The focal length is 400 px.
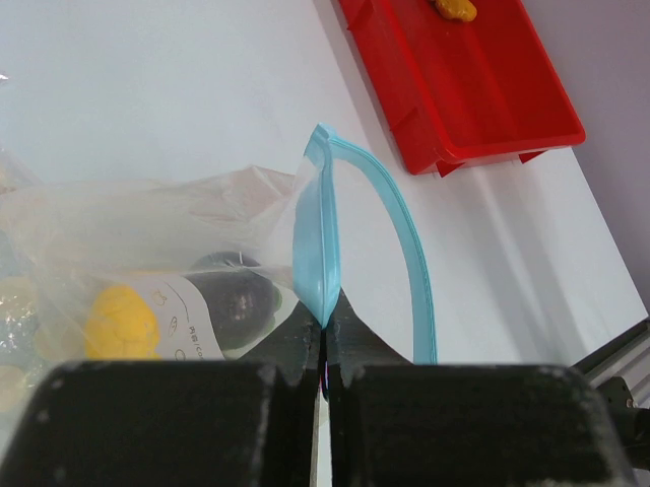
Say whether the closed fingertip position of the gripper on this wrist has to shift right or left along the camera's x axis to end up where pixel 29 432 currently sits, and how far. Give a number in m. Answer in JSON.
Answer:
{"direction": "left", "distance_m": 0.023}

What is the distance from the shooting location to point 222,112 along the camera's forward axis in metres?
0.385

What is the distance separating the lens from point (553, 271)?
54.4 centimetres

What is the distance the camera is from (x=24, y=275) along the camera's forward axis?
270mm

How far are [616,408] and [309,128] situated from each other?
474mm

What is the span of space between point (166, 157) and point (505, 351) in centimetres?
40.8

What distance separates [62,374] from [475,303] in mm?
466

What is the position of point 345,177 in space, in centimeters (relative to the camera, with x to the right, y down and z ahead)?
(1.6, -6.9, 42.9)

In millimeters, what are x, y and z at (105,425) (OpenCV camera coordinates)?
(-19, 15, 33)

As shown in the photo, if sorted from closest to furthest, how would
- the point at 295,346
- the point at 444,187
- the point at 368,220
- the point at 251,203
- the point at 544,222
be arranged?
the point at 295,346 → the point at 251,203 → the point at 368,220 → the point at 444,187 → the point at 544,222

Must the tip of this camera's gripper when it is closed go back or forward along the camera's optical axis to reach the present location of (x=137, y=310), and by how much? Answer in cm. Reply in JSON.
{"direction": "forward", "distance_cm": 11.5}

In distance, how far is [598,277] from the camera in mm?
594

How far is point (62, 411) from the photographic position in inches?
1.32

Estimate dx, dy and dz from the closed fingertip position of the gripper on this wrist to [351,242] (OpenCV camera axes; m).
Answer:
(0.023, -0.017, 0.257)

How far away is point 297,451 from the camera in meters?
0.059

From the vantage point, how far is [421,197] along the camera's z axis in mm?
472

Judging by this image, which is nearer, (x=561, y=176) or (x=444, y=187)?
(x=444, y=187)

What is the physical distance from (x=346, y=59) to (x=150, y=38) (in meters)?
0.221

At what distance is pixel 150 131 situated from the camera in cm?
34.6

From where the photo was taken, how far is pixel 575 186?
645 mm

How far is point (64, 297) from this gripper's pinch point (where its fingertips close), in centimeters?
22.0

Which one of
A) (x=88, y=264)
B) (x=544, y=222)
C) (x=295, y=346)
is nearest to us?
(x=295, y=346)

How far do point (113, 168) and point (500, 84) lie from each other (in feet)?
1.842

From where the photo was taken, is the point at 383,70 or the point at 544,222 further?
the point at 544,222

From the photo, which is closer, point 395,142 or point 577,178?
point 395,142

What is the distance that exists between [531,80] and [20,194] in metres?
0.631

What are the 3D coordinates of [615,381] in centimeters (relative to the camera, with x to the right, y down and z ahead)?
(37.1, 18.4, 52.0)
